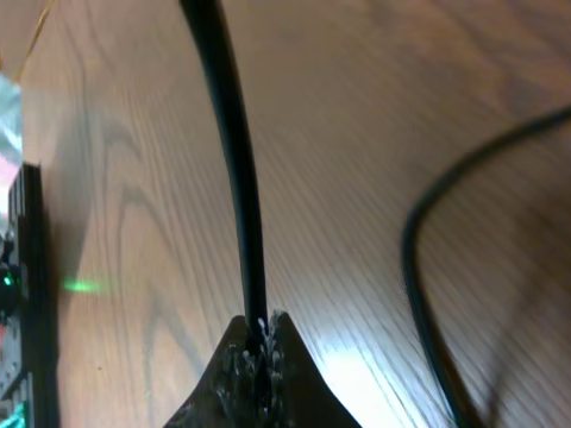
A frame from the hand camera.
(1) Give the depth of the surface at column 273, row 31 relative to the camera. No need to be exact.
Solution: ~24 cm
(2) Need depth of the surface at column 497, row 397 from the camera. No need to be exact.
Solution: ~13 cm
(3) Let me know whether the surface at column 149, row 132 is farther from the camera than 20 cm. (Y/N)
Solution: Y
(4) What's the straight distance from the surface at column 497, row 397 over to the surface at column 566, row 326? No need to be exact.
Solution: ~3 cm
